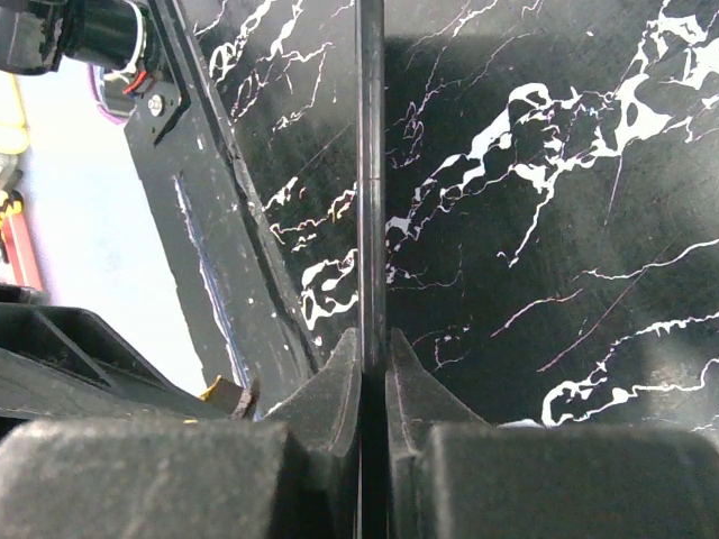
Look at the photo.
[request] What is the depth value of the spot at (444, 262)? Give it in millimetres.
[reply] around 275 millimeters
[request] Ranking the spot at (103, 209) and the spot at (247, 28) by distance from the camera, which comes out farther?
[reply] the spot at (103, 209)
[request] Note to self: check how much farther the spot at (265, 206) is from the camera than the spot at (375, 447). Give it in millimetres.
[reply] around 276 millimeters
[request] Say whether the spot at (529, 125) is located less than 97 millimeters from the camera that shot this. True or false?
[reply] false
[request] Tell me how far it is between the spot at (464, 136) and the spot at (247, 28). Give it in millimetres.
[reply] around 216 millimeters
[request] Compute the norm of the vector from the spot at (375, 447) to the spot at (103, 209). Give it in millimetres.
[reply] around 560 millimeters
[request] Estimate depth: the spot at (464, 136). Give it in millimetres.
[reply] around 262 millimeters
